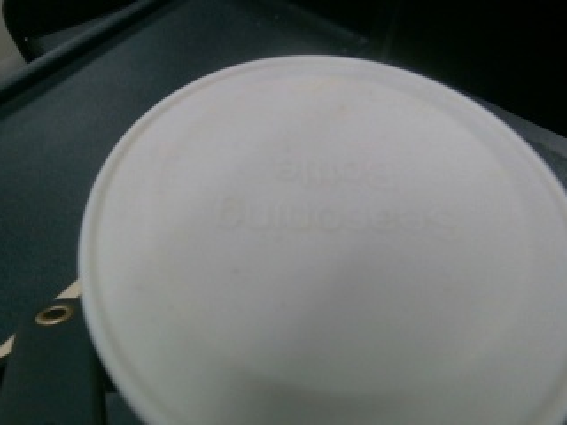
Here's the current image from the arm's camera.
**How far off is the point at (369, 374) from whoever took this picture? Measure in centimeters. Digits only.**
6.6

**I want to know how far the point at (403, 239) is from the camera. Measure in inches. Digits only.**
3.1

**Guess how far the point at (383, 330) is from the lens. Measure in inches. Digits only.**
2.8

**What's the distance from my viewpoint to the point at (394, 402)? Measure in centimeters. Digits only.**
6.4

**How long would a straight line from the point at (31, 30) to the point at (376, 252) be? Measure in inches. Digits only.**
35.5

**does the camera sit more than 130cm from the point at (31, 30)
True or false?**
False

